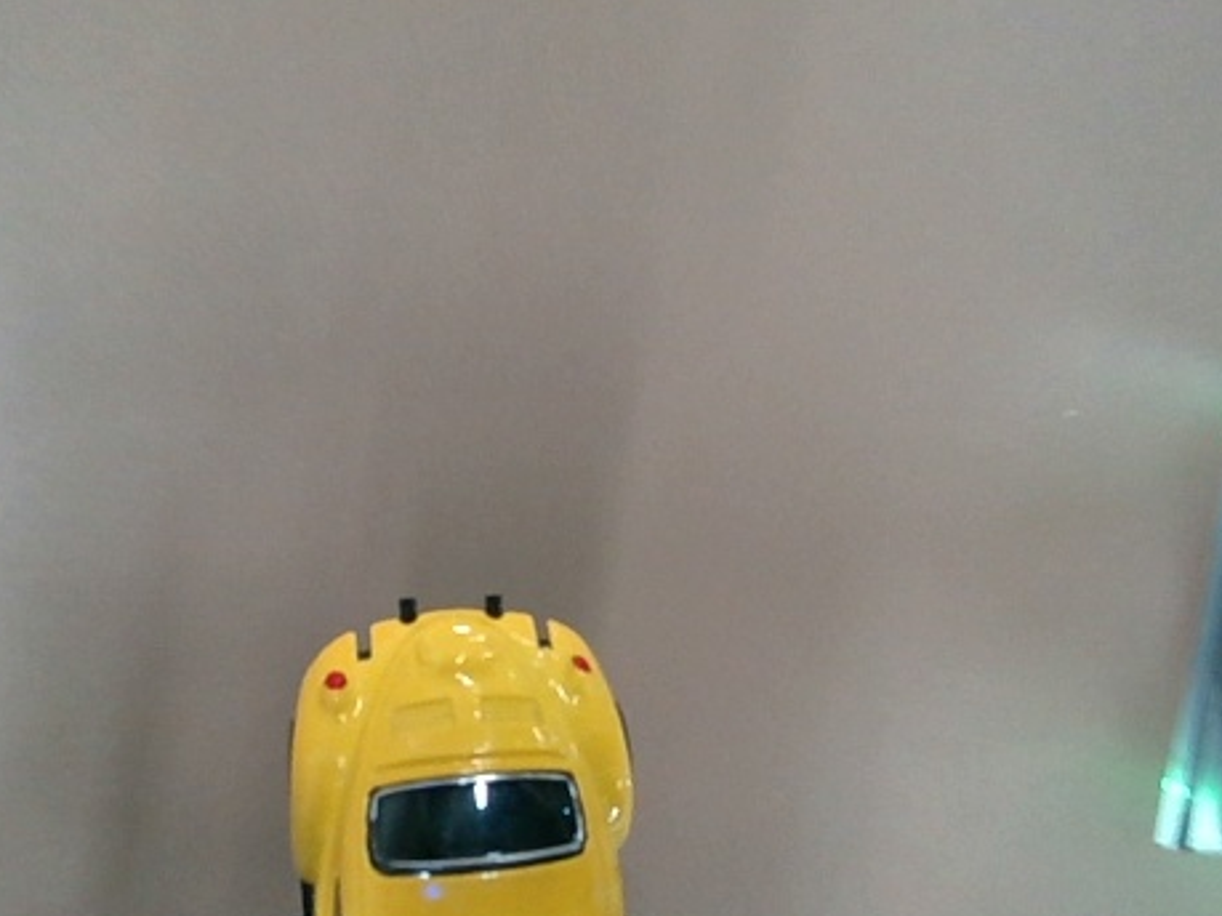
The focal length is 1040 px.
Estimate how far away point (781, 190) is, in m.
0.276
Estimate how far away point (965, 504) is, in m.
0.310
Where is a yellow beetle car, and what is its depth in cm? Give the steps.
Position in the image: (459, 746)
Edges: (312, 905), (621, 905)
Size in the image = 621 - 312 = 309 px
True size ≈ 3.8 cm
Depth = focal length × true size / size in the image = 1040 × 3.8 / 309 = 12.8 cm
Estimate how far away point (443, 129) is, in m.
0.236
